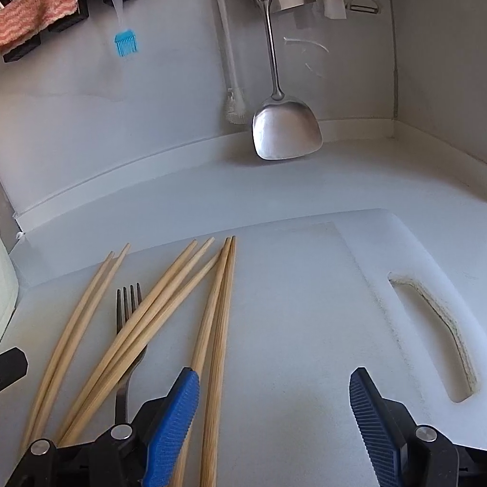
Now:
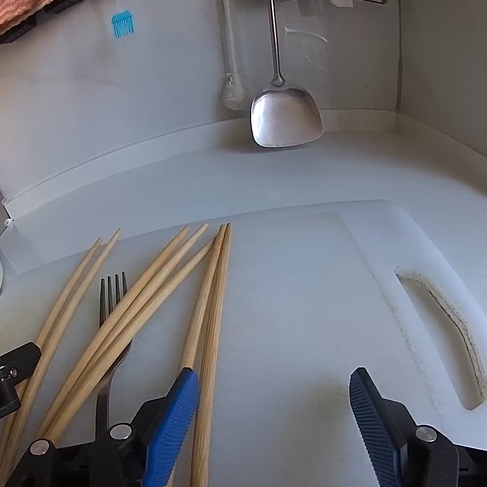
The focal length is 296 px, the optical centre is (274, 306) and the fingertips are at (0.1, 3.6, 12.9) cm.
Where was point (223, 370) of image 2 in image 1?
[230, 371]
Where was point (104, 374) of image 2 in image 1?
[121, 376]
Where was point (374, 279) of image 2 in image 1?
[366, 283]
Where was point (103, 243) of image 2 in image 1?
[114, 256]
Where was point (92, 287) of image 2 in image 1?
[107, 297]
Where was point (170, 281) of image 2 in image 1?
[181, 290]
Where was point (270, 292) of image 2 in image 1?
[273, 299]
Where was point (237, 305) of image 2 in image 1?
[243, 312]
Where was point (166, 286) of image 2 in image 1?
[178, 295]
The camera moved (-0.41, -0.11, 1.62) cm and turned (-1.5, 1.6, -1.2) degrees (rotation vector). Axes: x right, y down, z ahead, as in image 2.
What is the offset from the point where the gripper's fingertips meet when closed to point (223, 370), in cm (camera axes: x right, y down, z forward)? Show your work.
In image 1: (230, 371)
Lens distortion: small
Corrected for the turn = (230, 371) rotated by (1.5, -1.6, 1.2) degrees = (221, 362)
Disparity in y = 362 - 370 = -8 px, too small to triangulate
Depth ≈ 13.7 cm
Right of the camera = (x - centre x) × depth / focal length = (223 - 274) × 13.7 / 296 = -2.4 cm
Down from the camera = (y - centre y) × depth / focal length = (370 - 306) × 13.7 / 296 = 3.0 cm
From the fingertips = (right, down, depth) - fingertips = (-2.4, 3.0, 13.7) - (0.1, 3.6, 12.9) = (-2.5, -0.6, 0.8) cm
Would the fingertips close on that exact spot? maybe
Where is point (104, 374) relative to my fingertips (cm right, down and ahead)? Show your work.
In image 1: (121, 376)
Lens distortion: too large to triangulate
Depth ≈ 13.0 cm
Right of the camera ≈ -8.7 cm
Down from the camera ≈ 3.5 cm
From the fingertips = (right, down, depth) - fingertips = (-8.7, 3.5, 13.0) - (0.1, 3.6, 12.9) = (-8.8, -0.1, 0.1) cm
Would the fingertips close on that exact spot? no
